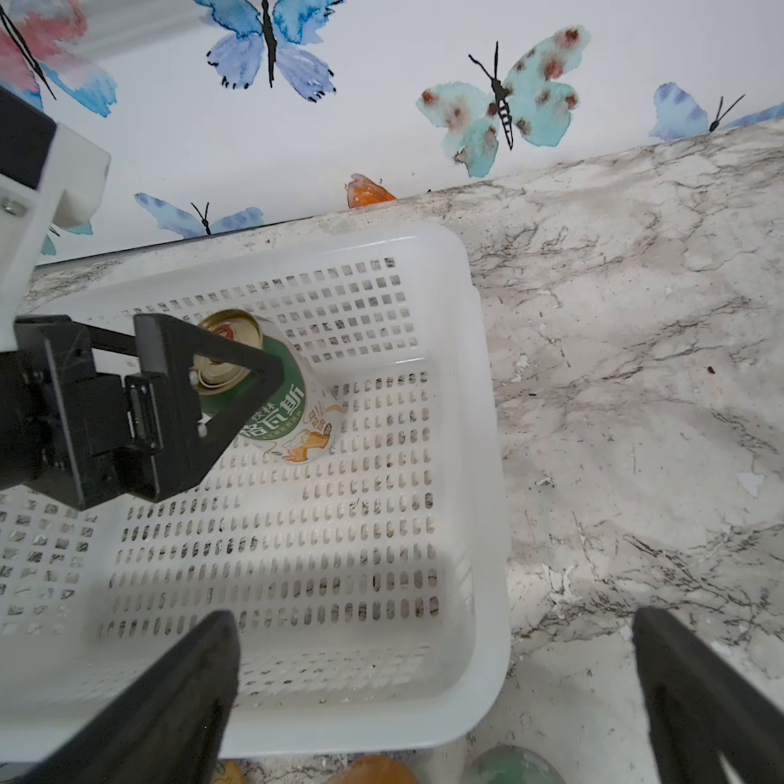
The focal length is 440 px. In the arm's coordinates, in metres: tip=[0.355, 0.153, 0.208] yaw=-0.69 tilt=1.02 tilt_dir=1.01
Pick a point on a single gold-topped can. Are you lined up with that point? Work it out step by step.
Single gold-topped can: at (298, 415)
Going straight down, the gripper lands at: (474, 655)
Error right in the picture ≈ -0.111 m
Error up in the picture ≈ 0.127 m
Picture right, in the arm's axes = (cos(yaw), sin(yaw)) = (cos(-0.69), sin(-0.69)) = (0.771, -0.637)
Picture up, in the arm's axes = (-sin(yaw), cos(yaw)) = (0.637, 0.771)
Move = error right × picture right + error up × picture up = -0.111 × (0.771, -0.637) + 0.127 × (0.637, 0.771) = (-0.005, 0.169) m
Goal = tip + move = (0.355, 0.153) + (-0.005, 0.169) = (0.350, 0.322) m
Distance to move = √((-0.005)² + 0.169²) = 0.169 m
Lined up (within 0.02 m)? 0.169 ≥ 0.02, so no
